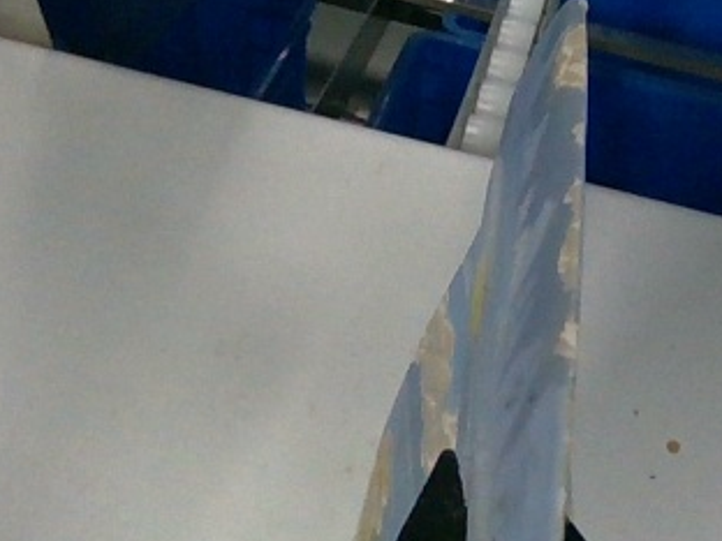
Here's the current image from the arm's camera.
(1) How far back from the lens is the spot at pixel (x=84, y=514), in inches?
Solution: 12.9 inches
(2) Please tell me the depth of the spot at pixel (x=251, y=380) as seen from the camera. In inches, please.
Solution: 13.9 inches
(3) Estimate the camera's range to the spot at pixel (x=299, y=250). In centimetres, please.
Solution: 38.1 centimetres
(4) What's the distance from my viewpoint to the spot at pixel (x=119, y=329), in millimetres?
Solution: 364 millimetres
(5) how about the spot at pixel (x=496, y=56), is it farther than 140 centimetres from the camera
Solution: nope
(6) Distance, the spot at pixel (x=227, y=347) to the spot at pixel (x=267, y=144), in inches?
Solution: 3.9 inches
